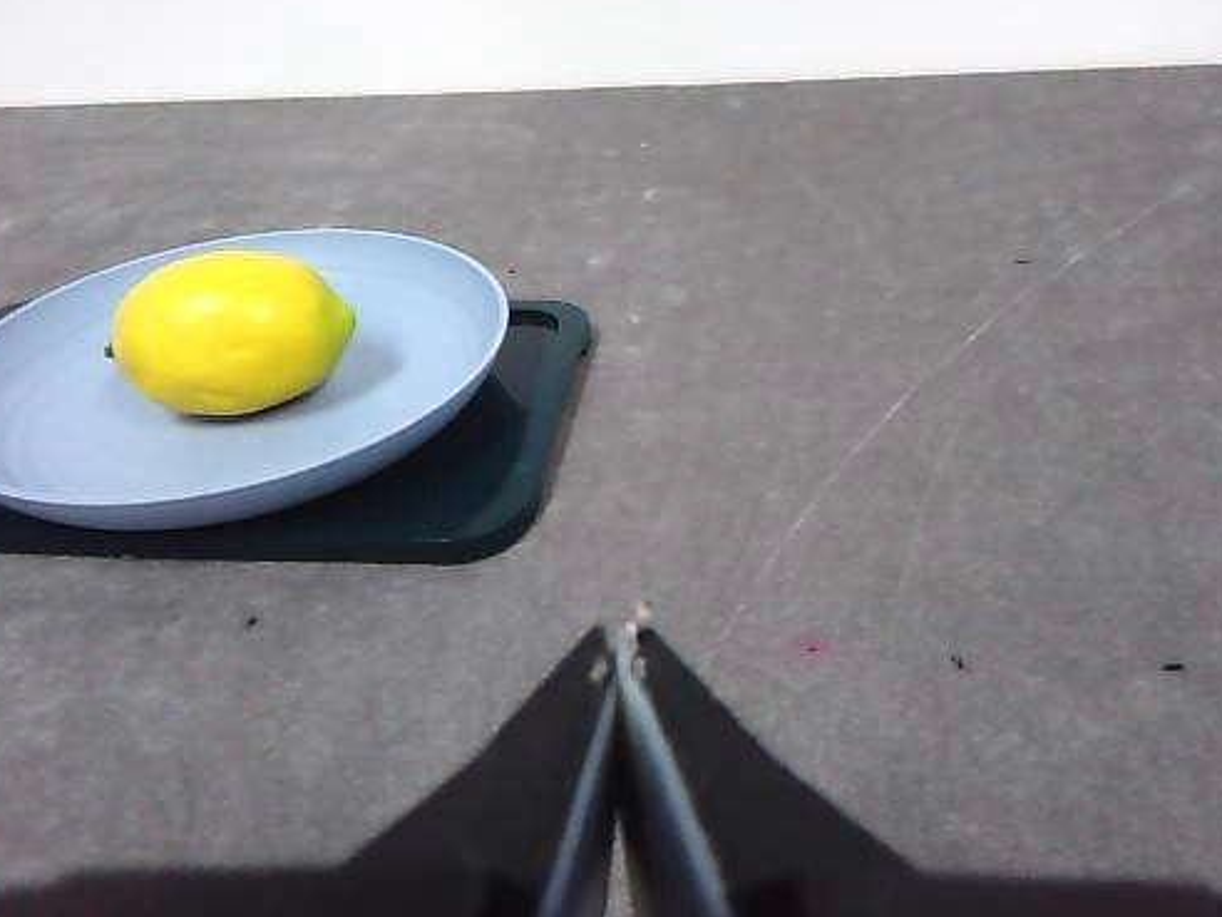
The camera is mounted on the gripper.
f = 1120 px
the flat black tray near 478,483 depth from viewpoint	368 millimeters
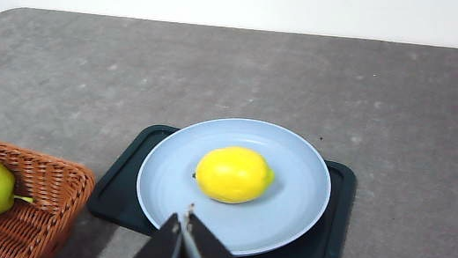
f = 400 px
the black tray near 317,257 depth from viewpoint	365 millimeters
